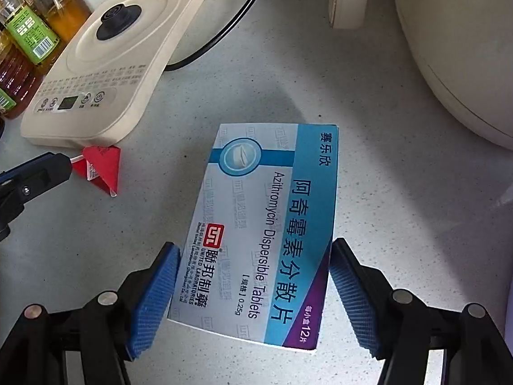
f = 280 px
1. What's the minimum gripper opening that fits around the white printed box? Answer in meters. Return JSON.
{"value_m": 0.059}
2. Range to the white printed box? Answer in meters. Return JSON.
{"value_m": 0.101}
